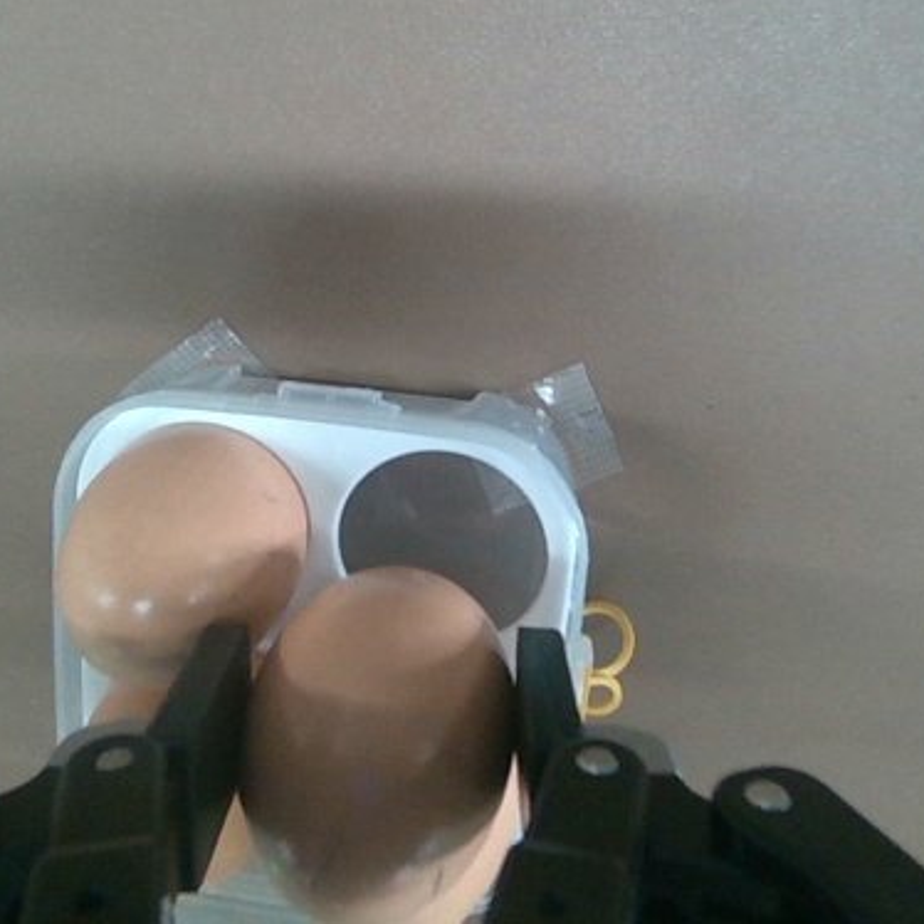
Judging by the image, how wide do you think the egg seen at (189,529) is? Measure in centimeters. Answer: About 4.4 cm
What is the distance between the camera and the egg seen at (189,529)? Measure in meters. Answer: About 0.155 m
